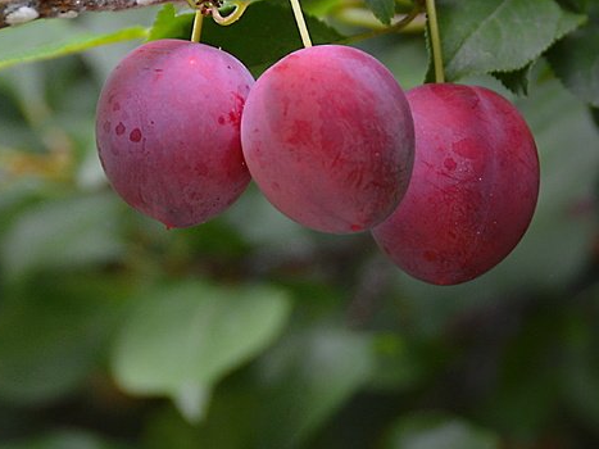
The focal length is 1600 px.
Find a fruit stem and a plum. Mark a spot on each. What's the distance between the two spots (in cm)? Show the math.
Fruit stem: pixel (432, 25), depth ≈ 32.0 cm
Plum: pixel (462, 186), depth ≈ 29.3 cm
Difference in the image plane ≈ 3.2 cm
Depth difference = 32.0 − 29.3 = 2.7 cm
Distance = √(difference in the image plane² + depth difference²) = √(3.2² + 2.7²) = 4.2 cm
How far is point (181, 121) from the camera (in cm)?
28.7
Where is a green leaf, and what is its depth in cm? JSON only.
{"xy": [4, 55], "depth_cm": 35.7}
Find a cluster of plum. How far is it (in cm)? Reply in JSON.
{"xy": [323, 150], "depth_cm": 27.8}
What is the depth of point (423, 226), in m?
0.29
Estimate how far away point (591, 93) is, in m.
0.34
